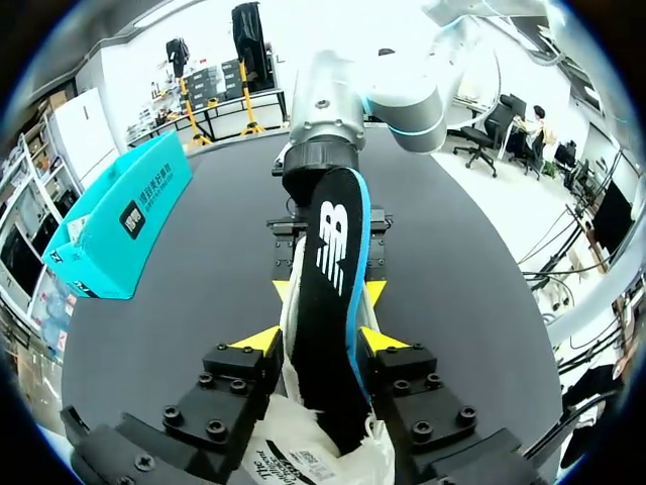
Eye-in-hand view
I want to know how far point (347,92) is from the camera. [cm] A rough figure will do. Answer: 21 cm.
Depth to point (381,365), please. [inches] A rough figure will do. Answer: 3 in.
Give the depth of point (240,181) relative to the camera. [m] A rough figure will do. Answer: 0.46 m.
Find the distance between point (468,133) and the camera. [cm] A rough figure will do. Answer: 180 cm.
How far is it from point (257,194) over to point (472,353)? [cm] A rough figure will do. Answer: 46 cm.
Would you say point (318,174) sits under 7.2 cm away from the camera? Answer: No.
